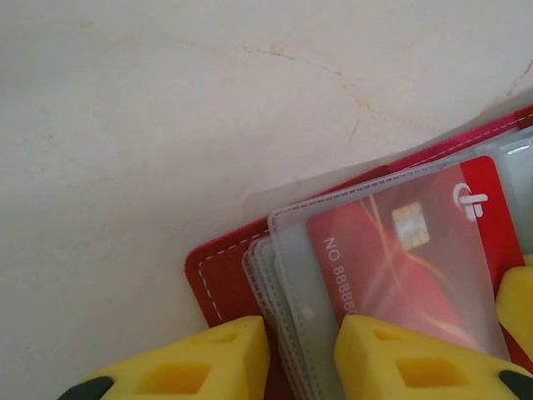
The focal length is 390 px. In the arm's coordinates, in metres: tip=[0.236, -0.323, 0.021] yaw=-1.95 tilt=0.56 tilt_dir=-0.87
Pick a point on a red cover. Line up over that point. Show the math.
Red cover: at (213, 270)
Where the gripper would land: (304, 334)
Gap right in the image ≈ -0.022 m
Gap up in the image ≈ 0.016 m
Image right, in the arm's axes = (cos(yaw), sin(yaw)) = (cos(-1.95), sin(-1.95)) = (-0.370, -0.929)
Image up, in the arm's axes = (-sin(yaw), cos(yaw)) = (0.929, -0.370)
Move = gap right × image right + gap up × image up = -0.022 × (-0.370, -0.929) + 0.016 × (0.929, -0.370) = (0.023, 0.015) m
Target = tip + move = (0.236, -0.323) + (0.023, 0.015) = (0.259, -0.308) m
Length of the move = √(0.023² + 0.015²) = 0.027 m
Lined up before moving (within 0.02 m)? 0.027 ≥ 0.02, so no
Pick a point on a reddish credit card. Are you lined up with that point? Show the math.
Reddish credit card: at (408, 255)
Where the gripper would land: (304, 334)
Gap right in the image ≈ 0.026 m
Gap up in the image ≈ 0.019 m
Image right, in the arm's axes = (cos(yaw), sin(yaw)) = (cos(-1.95), sin(-1.95)) = (-0.370, -0.929)
Image up, in the arm's axes = (-sin(yaw), cos(yaw)) = (0.929, -0.370)
Move = gap right × image right + gap up × image up = 0.026 × (-0.370, -0.929) + 0.019 × (0.929, -0.370) = (0.008, -0.031) m
Target = tip + move = (0.236, -0.323) + (0.008, -0.031) = (0.244, -0.354) m
Length of the move = √(0.008² + (-0.031)²) = 0.032 m
Lined up (within 0.02 m)? 0.032 ≥ 0.02, so no
